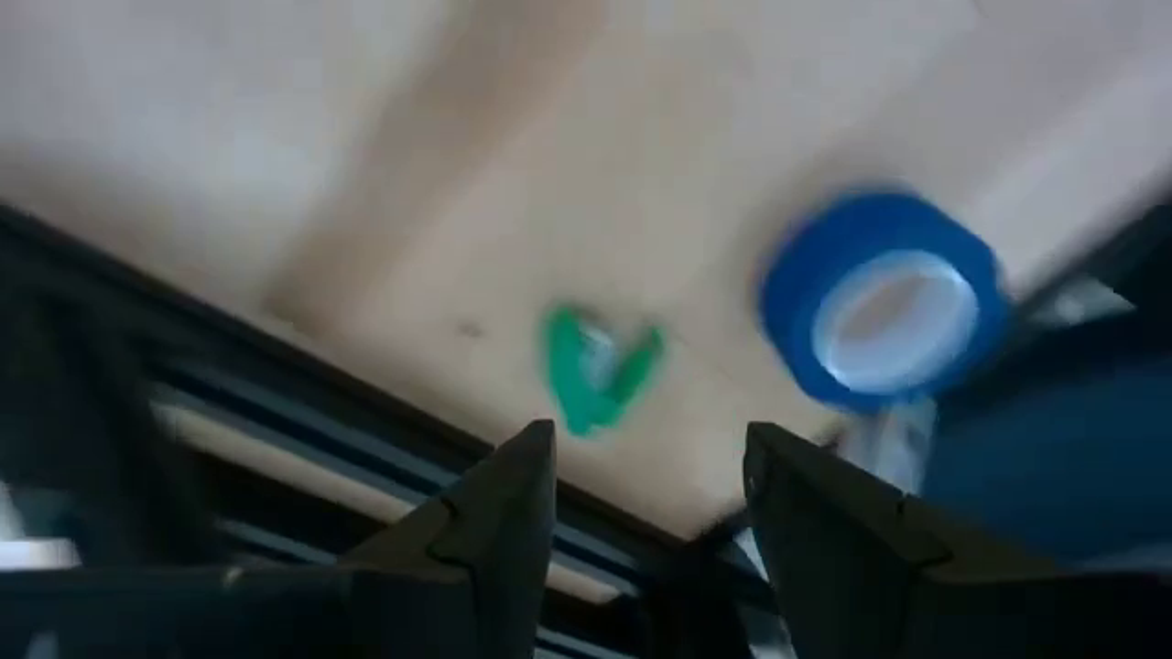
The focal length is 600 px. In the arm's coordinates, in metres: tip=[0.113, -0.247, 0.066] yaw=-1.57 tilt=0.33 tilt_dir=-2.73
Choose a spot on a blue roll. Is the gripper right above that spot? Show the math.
Blue roll: at (885, 299)
Where the gripper would land: (591, 247)
Gap right in the image ≈ 0.077 m
Gap up in the image ≈ -0.008 m
Image right, in the arm's axes = (cos(yaw), sin(yaw)) = (cos(-1.57), sin(-1.57)) = (0.001, -1.000)
Image up, in the arm's axes = (-sin(yaw), cos(yaw)) = (1.000, 0.001)
Move = gap right × image right + gap up × image up = 0.077 × (0.001, -1.000) + (-0.008) × (1.000, 0.001) = (-0.008, -0.077) m
New position = tip + move = (0.113, -0.247) + (-0.008, -0.077) = (0.105, -0.324) m
Distance to move = √((-0.008)² + (-0.077)²) = 0.077 m
Lined up (within 0.02 m)? 0.077 ≥ 0.02, so no
